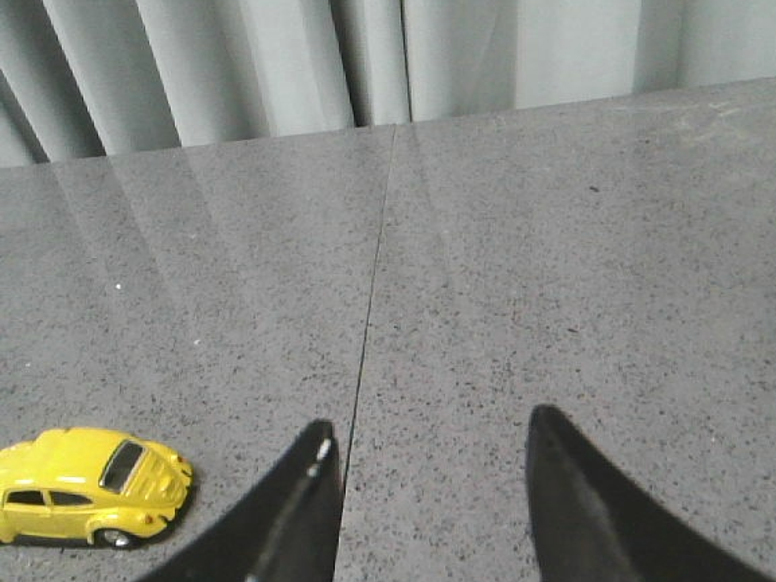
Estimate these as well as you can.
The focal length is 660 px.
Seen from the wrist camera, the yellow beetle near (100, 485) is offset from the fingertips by 14.6 cm left.
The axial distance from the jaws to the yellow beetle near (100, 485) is 14.2 cm.
